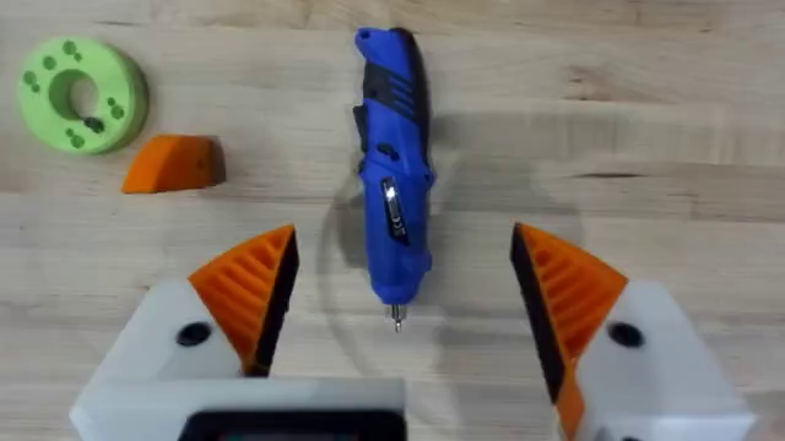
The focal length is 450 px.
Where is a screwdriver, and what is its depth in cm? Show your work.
Location: (393, 172)
Edges: (385, 30), (406, 305)
Apparent size = sqrt((406 - 385)^2 + (305 - 30)^2) = 276 px
Real size: about 19.8 cm
Depth = focal length * real size / apparent size = 450 * 19.8 / 276 = 32.3 cm
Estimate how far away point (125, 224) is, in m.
0.37
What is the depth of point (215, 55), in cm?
35.1
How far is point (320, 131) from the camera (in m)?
0.36
